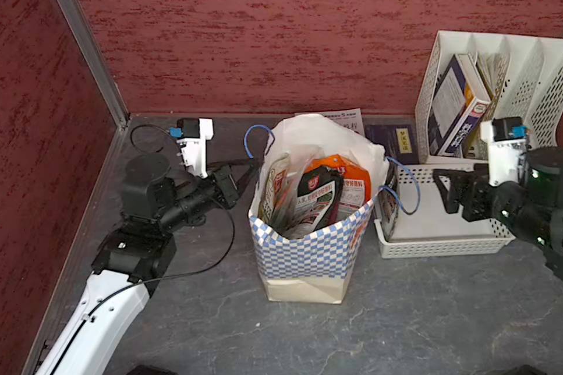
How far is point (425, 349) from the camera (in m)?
0.832
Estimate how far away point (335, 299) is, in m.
0.879
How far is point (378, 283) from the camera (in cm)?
91.8
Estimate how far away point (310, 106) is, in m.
1.259
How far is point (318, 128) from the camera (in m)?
0.866
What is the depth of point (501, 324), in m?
0.863
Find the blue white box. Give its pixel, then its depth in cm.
(461, 98), 98.6 cm
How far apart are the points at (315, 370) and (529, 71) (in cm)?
87.6
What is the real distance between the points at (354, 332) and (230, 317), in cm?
25.4
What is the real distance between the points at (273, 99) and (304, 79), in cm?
11.7
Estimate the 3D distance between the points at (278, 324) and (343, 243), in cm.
26.4
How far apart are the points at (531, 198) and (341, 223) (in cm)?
30.1
